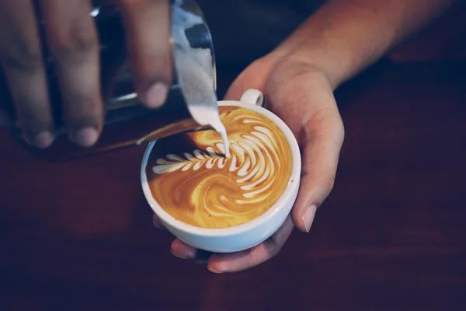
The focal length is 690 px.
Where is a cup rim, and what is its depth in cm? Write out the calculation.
Position in the image: (252, 221)
Edges: (159, 217), (299, 152)
Size in pixels = sqrt((299 - 159)^2 + (217 - 152)^2) = 154 px
True size: about 9.4 cm
Depth = focal length * true size / size in pixels = 690 * 9.4 / 154 = 42.1 cm
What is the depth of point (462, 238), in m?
0.492
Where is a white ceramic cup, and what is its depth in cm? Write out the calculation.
Position in the image: (245, 229)
Edges: (192, 245), (291, 133)
Size in pixels = sqrt((291 - 192)^2 + (245 - 133)^2) = 149 px
True size: about 9.1 cm
Depth = focal length * true size / size in pixels = 690 * 9.1 / 149 = 42.1 cm
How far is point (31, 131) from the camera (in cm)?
36.3
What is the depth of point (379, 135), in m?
0.545
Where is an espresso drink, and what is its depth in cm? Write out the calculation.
Position in the image: (219, 176)
Edges: (152, 193), (290, 149)
Size in pixels = sqrt((290 - 152)^2 + (193 - 149)^2) = 145 px
True size: about 9.4 cm
Depth = focal length * true size / size in pixels = 690 * 9.4 / 145 = 44.7 cm
